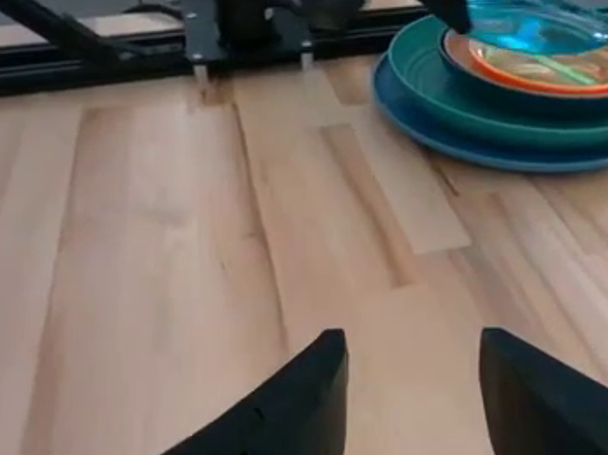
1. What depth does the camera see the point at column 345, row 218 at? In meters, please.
0.401 m
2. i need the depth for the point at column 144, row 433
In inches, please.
11.3 in
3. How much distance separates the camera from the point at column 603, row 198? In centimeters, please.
39.9 cm
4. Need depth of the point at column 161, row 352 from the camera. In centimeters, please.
32.4 cm
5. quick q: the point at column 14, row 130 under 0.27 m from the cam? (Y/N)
N
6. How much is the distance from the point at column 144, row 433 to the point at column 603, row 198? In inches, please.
13.7 in
